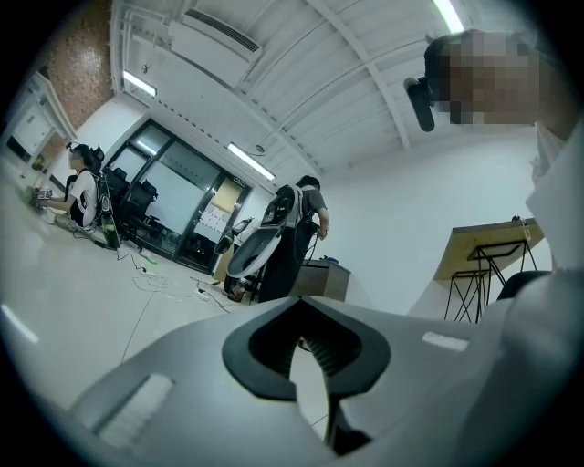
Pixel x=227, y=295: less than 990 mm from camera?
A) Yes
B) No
B)
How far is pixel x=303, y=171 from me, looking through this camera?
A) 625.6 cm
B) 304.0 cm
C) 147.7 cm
B)
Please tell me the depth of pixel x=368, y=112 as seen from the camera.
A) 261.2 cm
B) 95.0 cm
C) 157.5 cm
C)
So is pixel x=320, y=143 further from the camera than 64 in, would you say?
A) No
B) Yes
B)
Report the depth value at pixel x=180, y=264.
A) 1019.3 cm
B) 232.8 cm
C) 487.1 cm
B)
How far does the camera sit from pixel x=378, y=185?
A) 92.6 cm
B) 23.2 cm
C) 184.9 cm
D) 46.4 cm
C)
